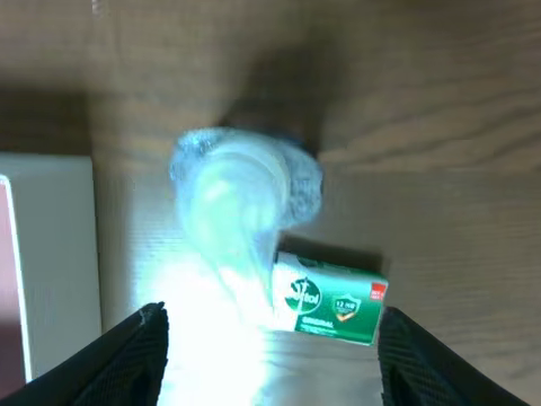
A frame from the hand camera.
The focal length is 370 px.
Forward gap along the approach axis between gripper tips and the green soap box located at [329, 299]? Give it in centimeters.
Still 14.9cm.
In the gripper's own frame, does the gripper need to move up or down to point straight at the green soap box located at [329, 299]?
Go down.
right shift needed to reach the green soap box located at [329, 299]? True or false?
true
